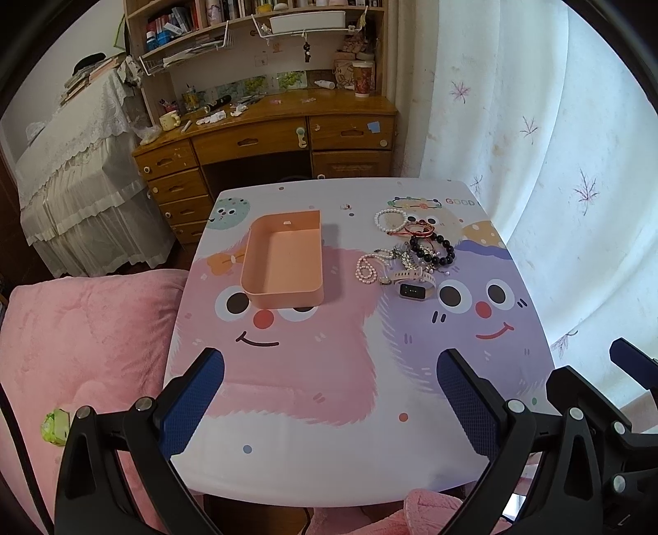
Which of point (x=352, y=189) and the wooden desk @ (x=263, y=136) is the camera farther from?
wooden desk @ (x=263, y=136)

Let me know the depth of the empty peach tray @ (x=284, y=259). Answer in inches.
17.8

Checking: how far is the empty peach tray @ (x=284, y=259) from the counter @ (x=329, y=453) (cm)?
32.7

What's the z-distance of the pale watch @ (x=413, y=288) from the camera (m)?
0.397

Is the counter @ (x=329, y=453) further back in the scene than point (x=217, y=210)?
no

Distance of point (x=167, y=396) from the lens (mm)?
69

